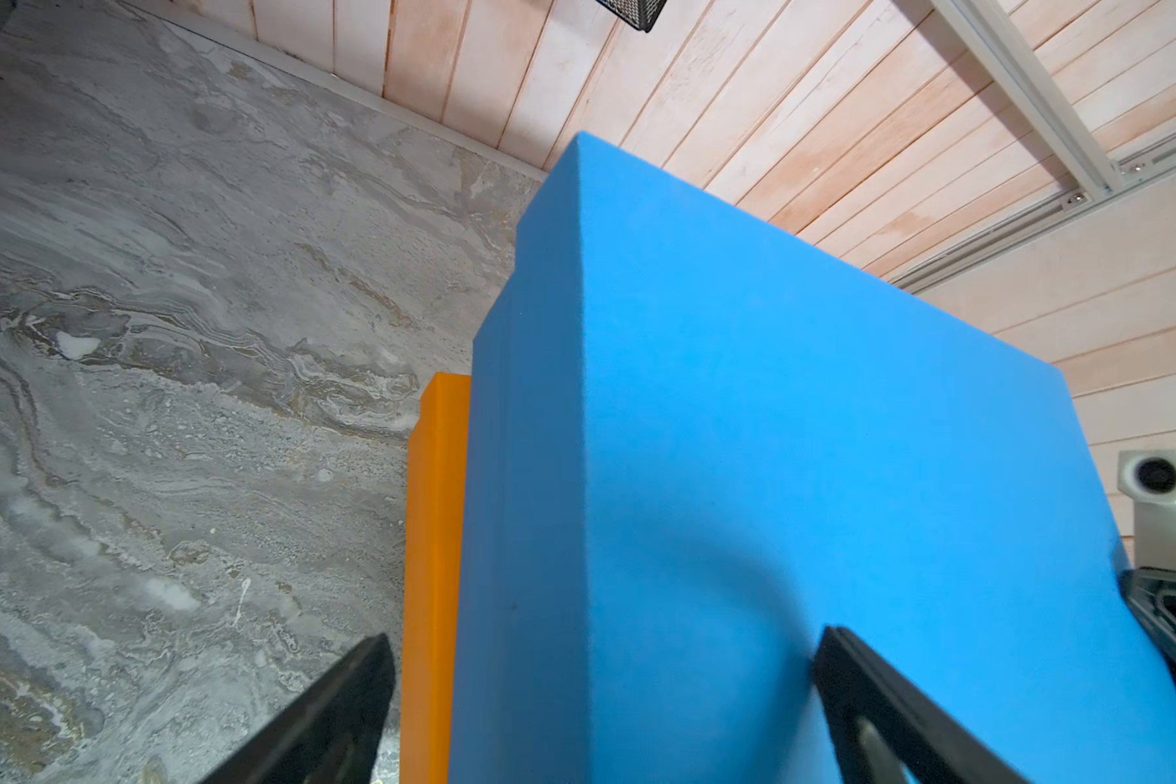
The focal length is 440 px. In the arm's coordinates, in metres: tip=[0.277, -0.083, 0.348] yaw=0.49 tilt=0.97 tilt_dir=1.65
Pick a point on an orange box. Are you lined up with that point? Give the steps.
Orange box: pixel (440, 436)
Spot straight below the gripper: (608, 648)
Offset right in the picture ≈ -0.025 m
Offset up in the picture ≈ 0.069 m
Picture right, in the arm's axes = (cos(yaw), sin(yaw)) = (cos(0.49), sin(0.49)) = (0.882, 0.471)
Picture up, in the arm's axes = (-sin(yaw), cos(yaw)) = (-0.471, 0.882)
Move = offset right · picture right + offset up · picture up = -0.025 · (0.882, 0.471) + 0.069 · (-0.471, 0.882) = (-0.055, 0.049) m
Goal = tip + move = (0.277, -0.083) + (-0.055, 0.049) = (0.222, -0.034) m
Distance to move = √((-0.055)² + 0.049²) = 0.074 m
Lined up (within 0.02 m)? 0.074 ≥ 0.02, so no
